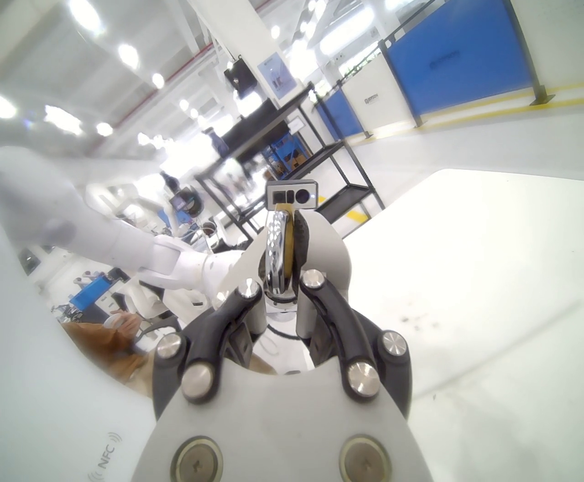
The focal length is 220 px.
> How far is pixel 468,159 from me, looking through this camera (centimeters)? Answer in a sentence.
Along the camera's viewing axis, pixel 468,159 is 163.3 centimeters out.
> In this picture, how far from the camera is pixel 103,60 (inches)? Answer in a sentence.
Looking through the camera, pixel 103,60 is about 108.3 inches away.
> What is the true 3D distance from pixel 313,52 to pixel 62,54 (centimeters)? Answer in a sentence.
In the real scene, pixel 313,52 and pixel 62,54 are separated by 415.0 centimeters, point to point.
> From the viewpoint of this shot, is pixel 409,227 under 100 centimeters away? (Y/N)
Y
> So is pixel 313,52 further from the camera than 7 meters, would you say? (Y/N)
N
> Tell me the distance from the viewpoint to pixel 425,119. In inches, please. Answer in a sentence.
From where the picture was taken, pixel 425,119 is about 108.6 inches away.
